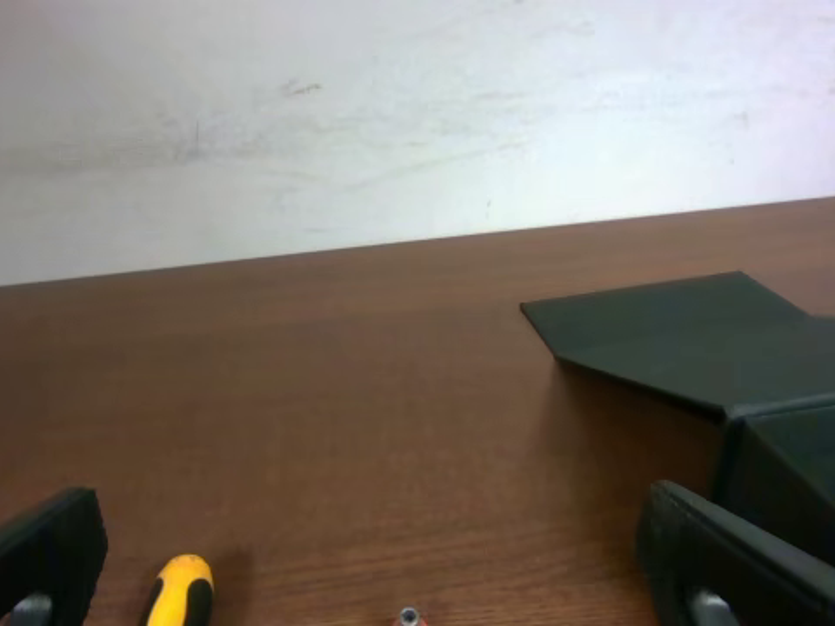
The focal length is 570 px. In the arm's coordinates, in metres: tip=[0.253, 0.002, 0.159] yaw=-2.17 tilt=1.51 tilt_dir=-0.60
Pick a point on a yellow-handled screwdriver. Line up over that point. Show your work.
Yellow-handled screwdriver: pixel (181, 600)
Going straight down, the gripper lands: below the image
Error right in the image: about -0.093 m
Error up in the image: about 0.082 m
Image right, in the arm's axes = (cos(yaw), sin(yaw)) = (cos(-2.17), sin(-2.17)) = (-0.564, -0.826)
Image up, in the arm's axes = (-sin(yaw), cos(yaw)) = (0.826, -0.564)
Move = error right * image right + error up * image up = -0.093 * (-0.564, -0.826) + 0.082 * (0.826, -0.564) = (0.120, 0.031) m
Target = tip + move = (0.253, 0.002) + (0.120, 0.031) = (0.373, 0.033) m
Length of the move = sqrt(0.120^2 + 0.031^2) = 0.124 m
Lined up before moving (within 0.02 m)? 0.124 >= 0.02, so no
